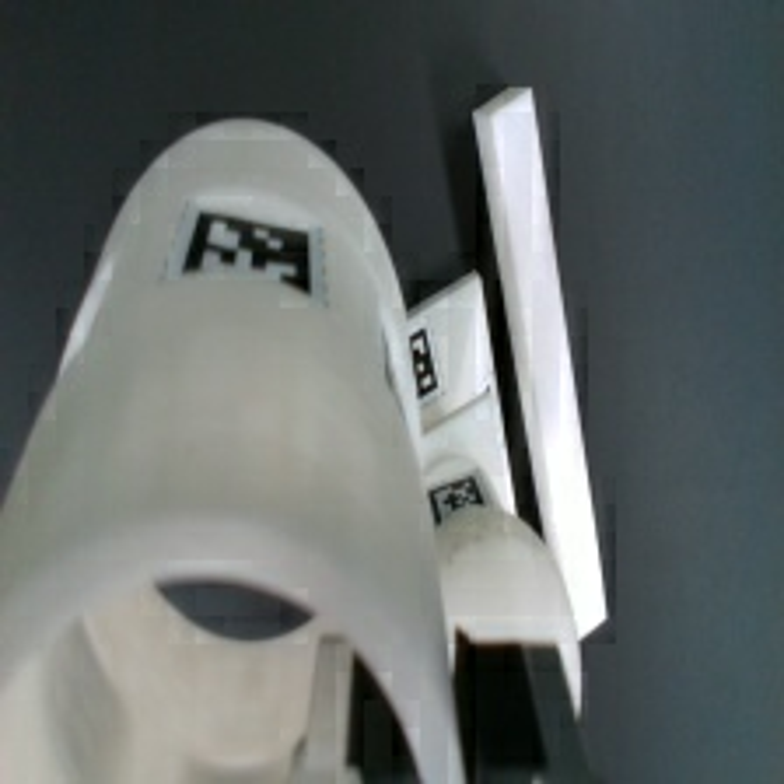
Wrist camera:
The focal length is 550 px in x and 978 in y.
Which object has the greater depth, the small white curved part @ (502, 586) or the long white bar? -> The long white bar
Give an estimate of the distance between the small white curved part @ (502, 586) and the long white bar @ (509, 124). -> About 132 millimeters
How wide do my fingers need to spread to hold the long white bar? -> About 26 millimeters
